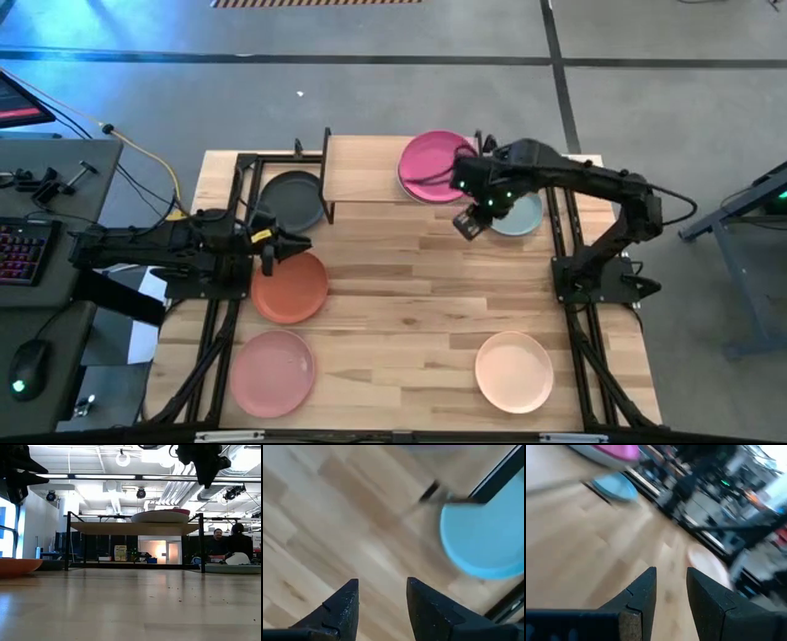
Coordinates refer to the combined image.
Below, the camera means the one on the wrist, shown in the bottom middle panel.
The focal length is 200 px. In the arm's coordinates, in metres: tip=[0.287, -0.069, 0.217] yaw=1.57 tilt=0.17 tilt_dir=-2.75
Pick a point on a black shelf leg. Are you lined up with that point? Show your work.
Black shelf leg: pixel (501, 473)
Spot straight below the gripper: (380, 536)
Gap right in the image ≈ 0.080 m
Gap up in the image ≈ 0.066 m
Image right, in the arm's axes = (cos(yaw), sin(yaw)) = (cos(1.57), sin(1.57)) = (0.001, 1.000)
Image up, in the arm's axes = (-sin(yaw), cos(yaw)) = (-1.000, 0.001)
Move = gap right * image right + gap up * image up = 0.080 * (0.001, 1.000) + 0.066 * (-1.000, 0.001) = (-0.066, 0.080) m
Goal = tip + move = (0.287, -0.069) + (-0.066, 0.080) = (0.221, 0.011) m
Distance to move = sqrt((-0.066)^2 + 0.080^2) = 0.104 m
Lined up (within 0.02 m)? 0.104 >= 0.02, so no
